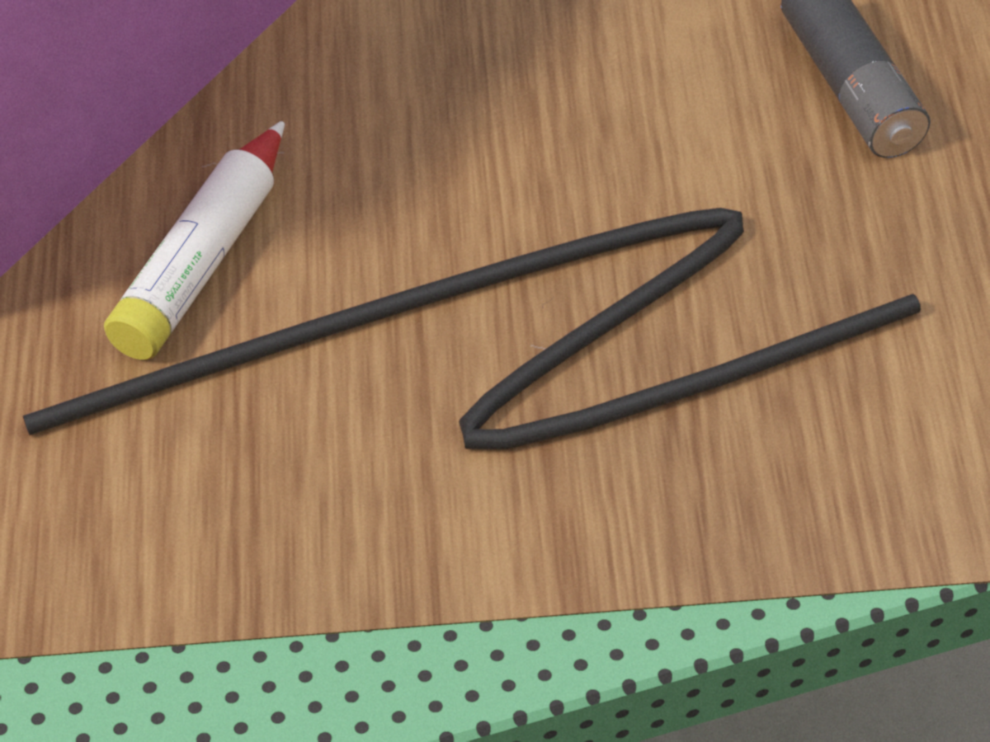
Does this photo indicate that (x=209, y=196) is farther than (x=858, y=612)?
Yes

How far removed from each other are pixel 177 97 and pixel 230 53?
27 mm

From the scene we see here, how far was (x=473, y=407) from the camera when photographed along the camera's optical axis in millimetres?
711

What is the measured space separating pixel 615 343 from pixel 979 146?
0.142m

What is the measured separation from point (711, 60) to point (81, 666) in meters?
0.296

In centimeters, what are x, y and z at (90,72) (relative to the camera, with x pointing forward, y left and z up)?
(75.6, 12.4, 9.2)

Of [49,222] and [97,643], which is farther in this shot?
[49,222]

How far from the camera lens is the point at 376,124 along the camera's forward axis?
0.798 metres

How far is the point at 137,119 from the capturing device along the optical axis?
2.585 ft

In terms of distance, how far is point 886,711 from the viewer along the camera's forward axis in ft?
4.461

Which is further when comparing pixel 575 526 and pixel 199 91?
pixel 199 91

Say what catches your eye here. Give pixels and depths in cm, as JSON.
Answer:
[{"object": "battery", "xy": [860, 74], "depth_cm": 77.5}]

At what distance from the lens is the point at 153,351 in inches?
28.69

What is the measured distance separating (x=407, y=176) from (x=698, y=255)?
10.0 cm

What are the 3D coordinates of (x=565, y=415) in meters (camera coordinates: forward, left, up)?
(0.708, -0.020, -0.013)

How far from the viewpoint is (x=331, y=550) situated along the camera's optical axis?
0.688 meters

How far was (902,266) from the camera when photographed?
74.8 cm

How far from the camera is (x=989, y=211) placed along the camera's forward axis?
0.761 metres
